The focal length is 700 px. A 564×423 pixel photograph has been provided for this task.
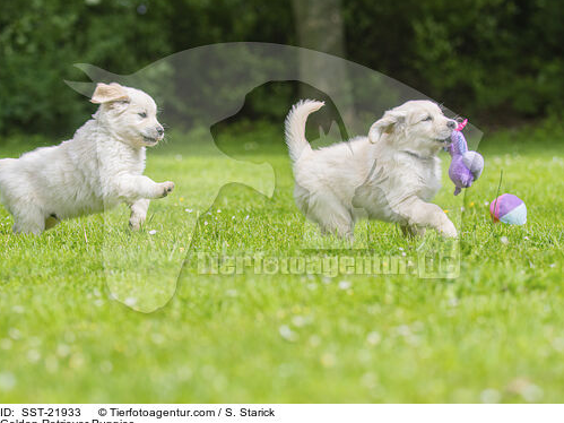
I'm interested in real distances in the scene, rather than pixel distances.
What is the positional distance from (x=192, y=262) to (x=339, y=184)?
1079 mm

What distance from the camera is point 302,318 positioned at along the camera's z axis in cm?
296

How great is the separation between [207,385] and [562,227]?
331 centimetres

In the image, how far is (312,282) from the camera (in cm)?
355

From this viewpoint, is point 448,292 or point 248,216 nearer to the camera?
point 448,292

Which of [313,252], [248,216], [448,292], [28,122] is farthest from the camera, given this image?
[28,122]

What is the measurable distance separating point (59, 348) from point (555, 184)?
5.80m

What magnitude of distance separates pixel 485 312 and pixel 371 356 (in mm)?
726

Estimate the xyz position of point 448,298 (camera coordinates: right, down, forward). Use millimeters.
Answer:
(763, 397, 3229)

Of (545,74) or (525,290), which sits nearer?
(525,290)

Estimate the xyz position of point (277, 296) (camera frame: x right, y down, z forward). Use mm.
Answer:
(-21, 398, 3274)

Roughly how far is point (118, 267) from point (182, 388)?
1.63 meters

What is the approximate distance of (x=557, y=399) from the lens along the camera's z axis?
7.57 feet

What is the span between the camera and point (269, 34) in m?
16.1

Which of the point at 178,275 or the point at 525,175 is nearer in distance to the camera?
the point at 178,275

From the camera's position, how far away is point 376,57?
1537cm

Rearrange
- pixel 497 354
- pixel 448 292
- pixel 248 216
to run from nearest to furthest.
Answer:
1. pixel 497 354
2. pixel 448 292
3. pixel 248 216

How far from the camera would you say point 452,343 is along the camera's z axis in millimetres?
2663

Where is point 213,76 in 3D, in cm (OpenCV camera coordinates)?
(-44, -87, 449)

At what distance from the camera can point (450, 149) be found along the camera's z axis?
14.4ft

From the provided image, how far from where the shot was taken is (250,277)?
12.0 feet

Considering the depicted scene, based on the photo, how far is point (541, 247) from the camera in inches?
168

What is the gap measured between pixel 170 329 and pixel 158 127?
188 centimetres
